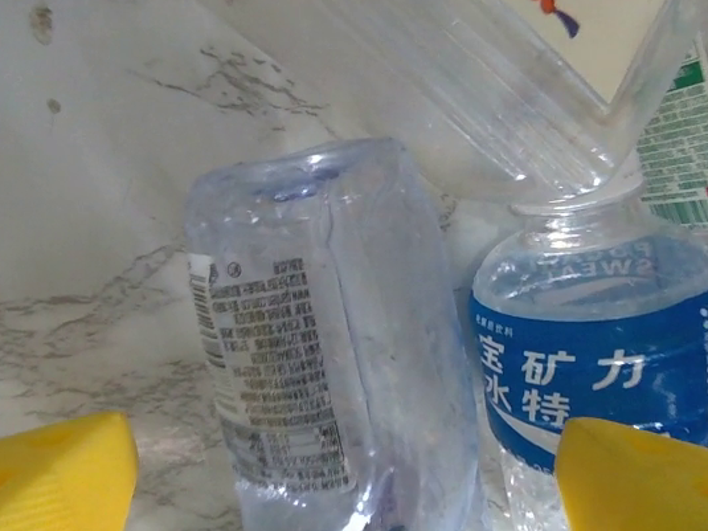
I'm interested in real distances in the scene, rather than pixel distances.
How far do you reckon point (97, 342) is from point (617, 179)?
Close to 0.124 metres.
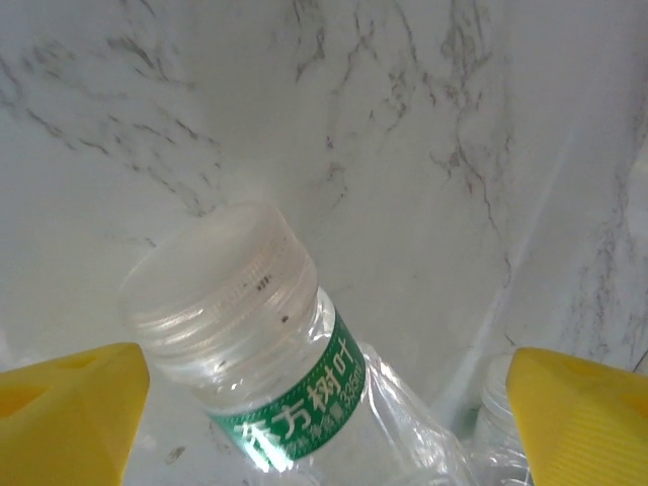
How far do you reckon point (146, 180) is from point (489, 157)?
Close to 0.118 metres.
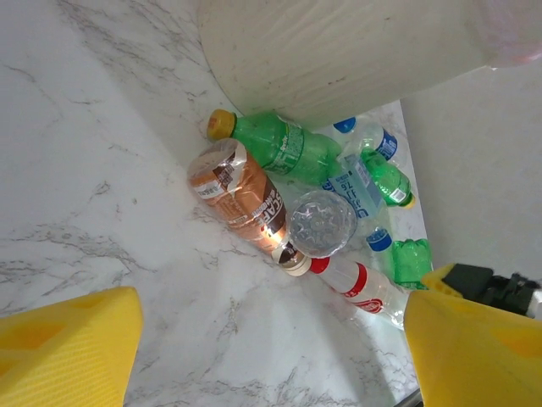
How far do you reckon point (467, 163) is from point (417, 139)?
Close to 0.128 metres.
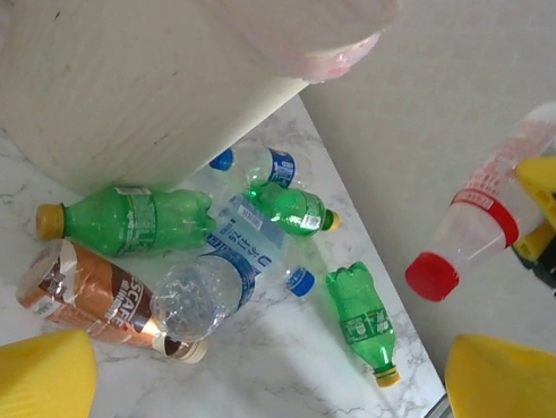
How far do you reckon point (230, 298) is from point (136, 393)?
Close to 0.114 metres.
